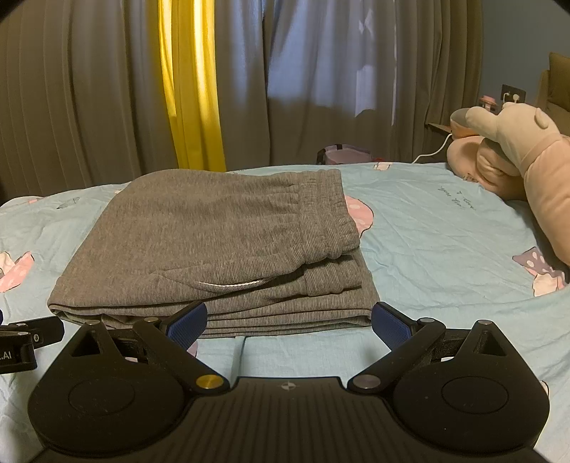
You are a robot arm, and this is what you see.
- what depth is the spot at pixel (362, 367) at
I need it in cm. Return JSON.
- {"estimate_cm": 22.6}
- what depth is the spot at pixel (351, 38) at
I need it in cm. Return JSON.
- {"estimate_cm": 105.6}
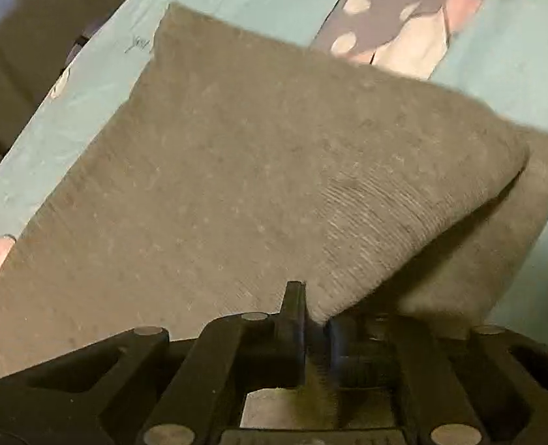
- what depth is the spot at pixel (470, 12) at
I need it in cm. Return JSON.
- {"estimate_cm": 23.0}
- what depth is the spot at pixel (516, 67) at
I need it in cm. Return JSON.
- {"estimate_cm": 20.3}
